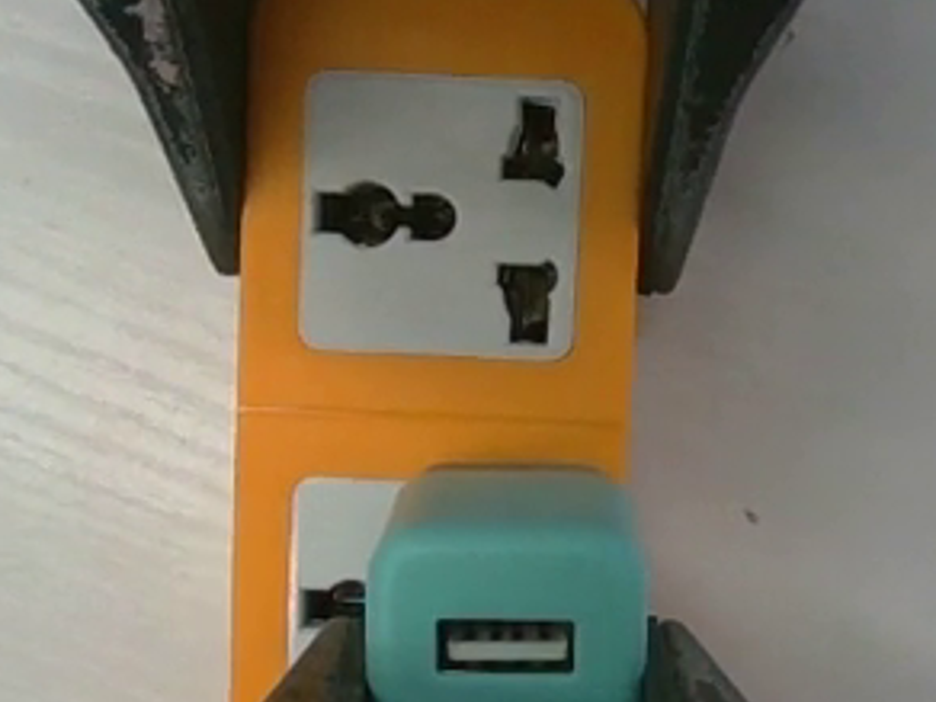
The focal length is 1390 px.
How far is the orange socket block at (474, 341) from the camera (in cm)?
16.7
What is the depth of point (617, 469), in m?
0.170
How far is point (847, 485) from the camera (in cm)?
20.8
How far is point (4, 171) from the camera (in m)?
0.202
